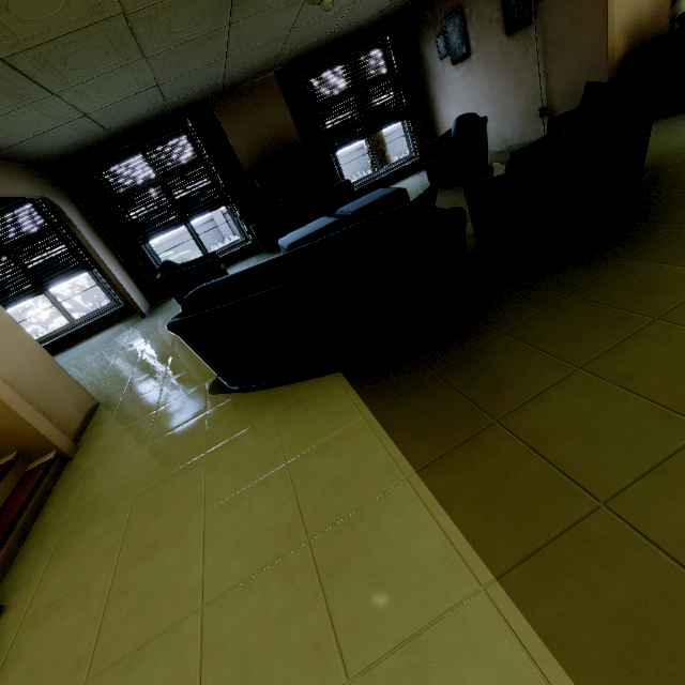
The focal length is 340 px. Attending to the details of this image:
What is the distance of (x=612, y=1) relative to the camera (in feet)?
13.3

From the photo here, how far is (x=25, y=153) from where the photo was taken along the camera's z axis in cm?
475

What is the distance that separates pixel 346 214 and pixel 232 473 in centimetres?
439

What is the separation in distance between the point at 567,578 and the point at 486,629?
293 millimetres

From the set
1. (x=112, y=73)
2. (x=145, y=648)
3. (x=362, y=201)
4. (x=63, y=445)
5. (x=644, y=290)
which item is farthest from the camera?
(x=362, y=201)

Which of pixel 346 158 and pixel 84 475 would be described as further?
pixel 346 158

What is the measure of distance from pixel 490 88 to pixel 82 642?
8.22 m

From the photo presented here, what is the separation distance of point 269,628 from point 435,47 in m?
8.90

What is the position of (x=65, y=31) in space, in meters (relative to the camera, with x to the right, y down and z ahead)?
(-2.17, -2.44, 2.69)

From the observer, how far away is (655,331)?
167 cm

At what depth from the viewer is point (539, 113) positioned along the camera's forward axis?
5379 millimetres

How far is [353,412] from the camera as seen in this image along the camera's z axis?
2.04 metres

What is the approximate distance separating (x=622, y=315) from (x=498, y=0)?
605 centimetres

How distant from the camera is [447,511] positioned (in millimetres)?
1351

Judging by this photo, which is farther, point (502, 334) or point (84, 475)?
point (84, 475)

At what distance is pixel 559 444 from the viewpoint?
139cm

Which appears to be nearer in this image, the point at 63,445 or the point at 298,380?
the point at 298,380

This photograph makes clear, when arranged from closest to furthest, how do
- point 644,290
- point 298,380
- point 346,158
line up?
1. point 644,290
2. point 298,380
3. point 346,158

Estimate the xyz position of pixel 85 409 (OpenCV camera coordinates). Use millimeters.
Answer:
(-2630, 684, 3500)

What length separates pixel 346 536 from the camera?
1426mm

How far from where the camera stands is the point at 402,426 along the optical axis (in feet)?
5.90

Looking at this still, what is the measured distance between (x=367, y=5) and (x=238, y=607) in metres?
7.50

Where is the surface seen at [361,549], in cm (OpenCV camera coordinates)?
(7, 82, 136)
